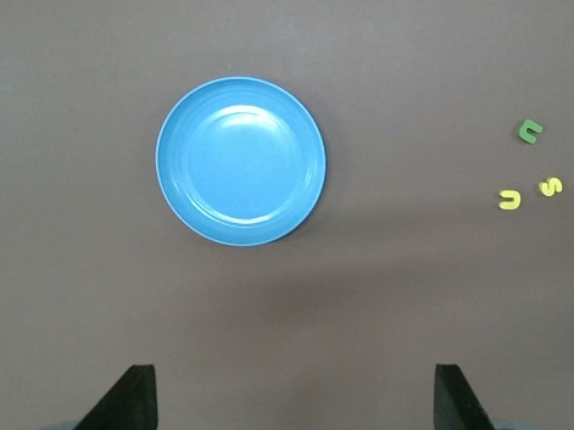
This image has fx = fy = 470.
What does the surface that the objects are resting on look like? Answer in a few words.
Plain, smooth, greyish-brown surface
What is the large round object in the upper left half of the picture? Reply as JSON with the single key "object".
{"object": "plate"}
is pixel (48,228) closer than 40cm to the camera
no
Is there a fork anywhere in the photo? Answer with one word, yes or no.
No
Estimate how far the blue plate at (240,161) lies from pixel (527,177) in the physical scene.
34.8cm
